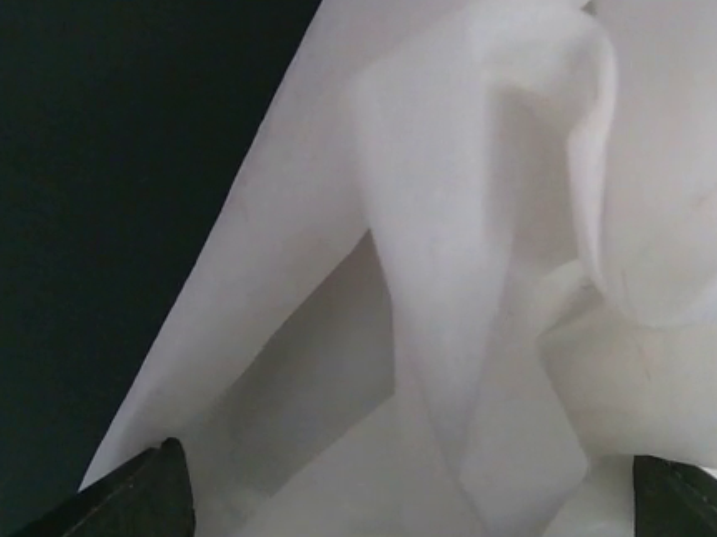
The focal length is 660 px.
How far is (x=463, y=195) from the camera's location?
0.09 metres

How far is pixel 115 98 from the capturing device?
0.315 ft

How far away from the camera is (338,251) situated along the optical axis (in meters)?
0.09

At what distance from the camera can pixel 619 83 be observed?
8.5 cm

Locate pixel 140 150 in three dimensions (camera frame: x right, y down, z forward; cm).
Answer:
(-3.2, -1.7, 9.7)

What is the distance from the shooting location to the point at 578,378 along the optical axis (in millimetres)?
95

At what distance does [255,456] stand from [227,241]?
0.04 meters

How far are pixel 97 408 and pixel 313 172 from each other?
1.98 inches

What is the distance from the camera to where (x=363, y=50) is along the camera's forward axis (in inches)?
3.26

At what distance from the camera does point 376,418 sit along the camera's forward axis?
0.10m

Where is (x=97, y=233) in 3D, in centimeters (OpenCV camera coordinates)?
(-3.8, -0.5, 9.8)

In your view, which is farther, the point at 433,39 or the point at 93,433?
the point at 93,433

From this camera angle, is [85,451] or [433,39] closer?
[433,39]

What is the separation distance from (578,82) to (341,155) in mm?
33

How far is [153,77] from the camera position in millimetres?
96

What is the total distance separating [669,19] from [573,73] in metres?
0.02

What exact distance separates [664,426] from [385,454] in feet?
0.14

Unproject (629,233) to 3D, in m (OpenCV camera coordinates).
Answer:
(0.037, -0.005, 0.087)

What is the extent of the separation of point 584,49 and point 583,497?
6.6 centimetres

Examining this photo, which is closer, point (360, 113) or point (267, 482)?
point (360, 113)

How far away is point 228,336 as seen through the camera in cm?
9.5
